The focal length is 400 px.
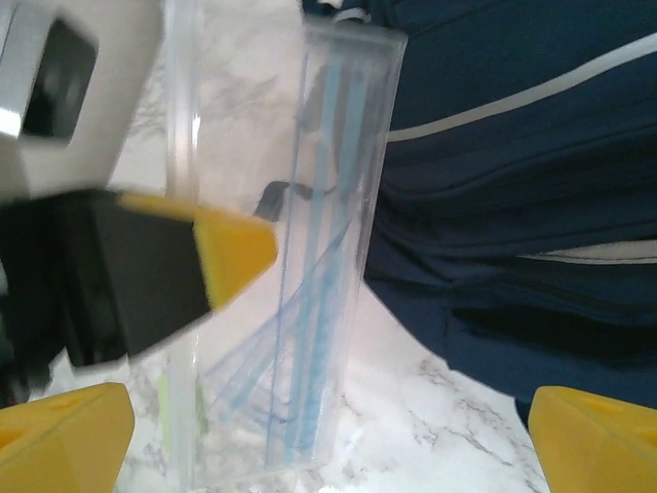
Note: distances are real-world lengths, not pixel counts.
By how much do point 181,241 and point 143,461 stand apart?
1.348 ft

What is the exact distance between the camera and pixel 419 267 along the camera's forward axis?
0.234 m

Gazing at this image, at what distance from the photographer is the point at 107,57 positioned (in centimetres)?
63.1

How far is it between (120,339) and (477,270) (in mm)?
165

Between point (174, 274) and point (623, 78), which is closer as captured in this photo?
point (174, 274)

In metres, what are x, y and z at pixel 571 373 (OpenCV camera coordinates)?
(0.118, 0.062, 0.195)

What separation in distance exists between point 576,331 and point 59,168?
2.289 ft

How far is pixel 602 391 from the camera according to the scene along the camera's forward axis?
18.5 cm

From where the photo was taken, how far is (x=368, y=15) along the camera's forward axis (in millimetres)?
353

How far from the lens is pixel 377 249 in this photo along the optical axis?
0.260 meters

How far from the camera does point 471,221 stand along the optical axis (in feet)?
0.679

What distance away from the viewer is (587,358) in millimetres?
193

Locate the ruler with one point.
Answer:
(318,277)

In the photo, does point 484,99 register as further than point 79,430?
Yes

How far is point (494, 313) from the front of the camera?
8.94 inches

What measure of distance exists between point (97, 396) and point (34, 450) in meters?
0.017

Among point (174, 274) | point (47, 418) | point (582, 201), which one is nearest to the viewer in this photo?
point (47, 418)

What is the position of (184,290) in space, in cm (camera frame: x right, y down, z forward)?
(-4.6, 1.4, 12.5)
